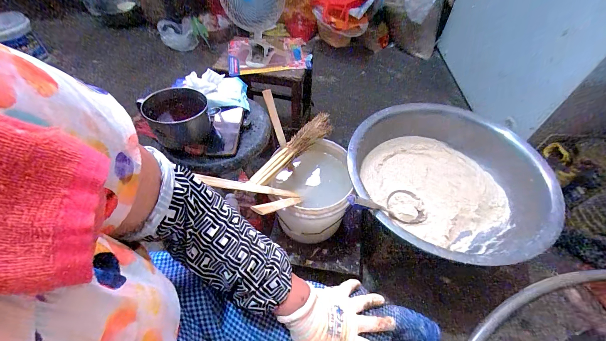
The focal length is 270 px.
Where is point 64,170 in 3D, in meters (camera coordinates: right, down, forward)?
(-0.127, 0.000, 0.142)

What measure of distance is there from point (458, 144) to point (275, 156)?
0.647 metres

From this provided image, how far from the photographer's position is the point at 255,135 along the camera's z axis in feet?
2.330

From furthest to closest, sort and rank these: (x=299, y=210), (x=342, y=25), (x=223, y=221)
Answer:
(x=342, y=25), (x=299, y=210), (x=223, y=221)

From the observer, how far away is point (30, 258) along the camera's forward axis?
0.129m

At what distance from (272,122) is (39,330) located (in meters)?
0.664

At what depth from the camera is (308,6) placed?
166.4 centimetres

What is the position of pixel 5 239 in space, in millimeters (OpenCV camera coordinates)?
(-138, 32, 124)

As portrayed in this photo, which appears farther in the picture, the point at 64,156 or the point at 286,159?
the point at 286,159

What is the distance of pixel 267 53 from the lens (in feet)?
3.419

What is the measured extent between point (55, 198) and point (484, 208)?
939mm

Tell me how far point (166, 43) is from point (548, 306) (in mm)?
2373

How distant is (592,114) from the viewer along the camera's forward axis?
0.945 meters

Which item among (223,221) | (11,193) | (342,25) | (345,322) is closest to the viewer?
(11,193)

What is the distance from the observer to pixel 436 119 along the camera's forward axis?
0.906 meters

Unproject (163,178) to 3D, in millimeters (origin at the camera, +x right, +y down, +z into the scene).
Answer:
(-147, 8, 280)

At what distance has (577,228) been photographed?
3.259ft

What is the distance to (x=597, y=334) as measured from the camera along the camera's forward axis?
0.371 m

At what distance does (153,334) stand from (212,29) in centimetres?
221.0

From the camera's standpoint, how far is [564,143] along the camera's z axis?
102.5 cm

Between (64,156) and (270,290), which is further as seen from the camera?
(270,290)

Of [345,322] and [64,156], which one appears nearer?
[64,156]

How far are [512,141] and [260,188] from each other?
82.8 centimetres
